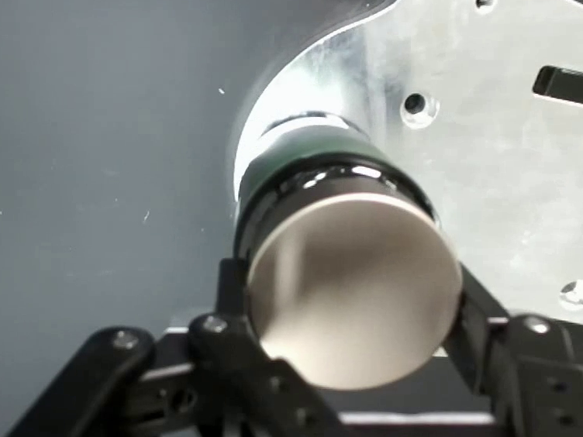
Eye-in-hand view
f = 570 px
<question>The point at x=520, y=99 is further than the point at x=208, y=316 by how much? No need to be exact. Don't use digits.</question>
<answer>twelve centimetres</answer>
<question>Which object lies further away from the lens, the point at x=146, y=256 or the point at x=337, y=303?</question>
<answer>the point at x=146, y=256</answer>
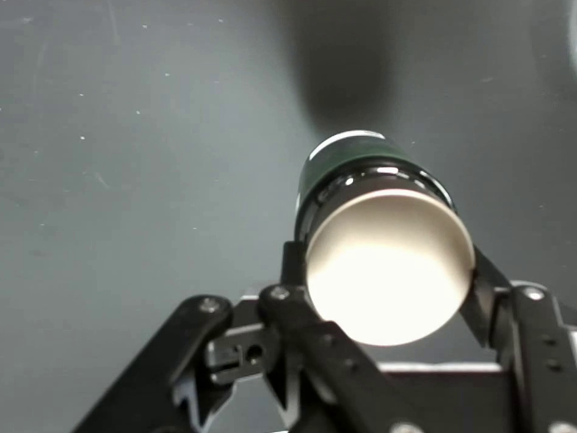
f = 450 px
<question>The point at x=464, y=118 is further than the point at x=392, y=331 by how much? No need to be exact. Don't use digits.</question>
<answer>eighteen centimetres</answer>
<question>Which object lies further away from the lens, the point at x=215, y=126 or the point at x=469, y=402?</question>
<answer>the point at x=215, y=126</answer>
